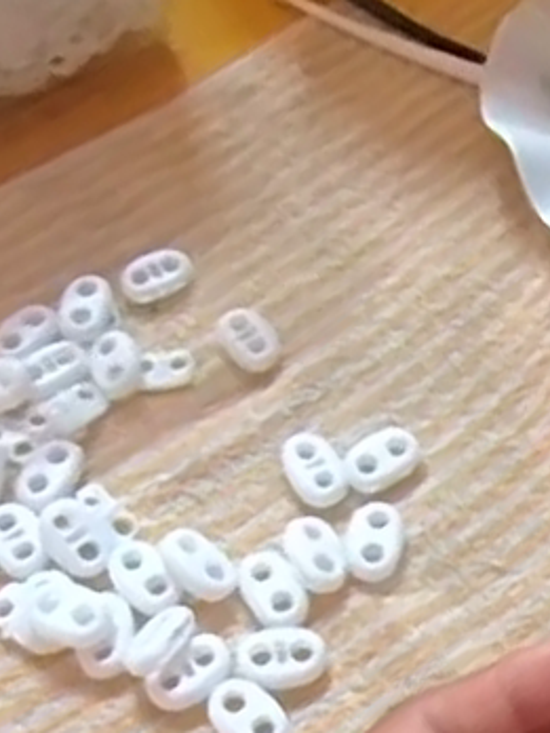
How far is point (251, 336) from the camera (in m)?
0.381
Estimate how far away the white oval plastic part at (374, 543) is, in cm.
34.8
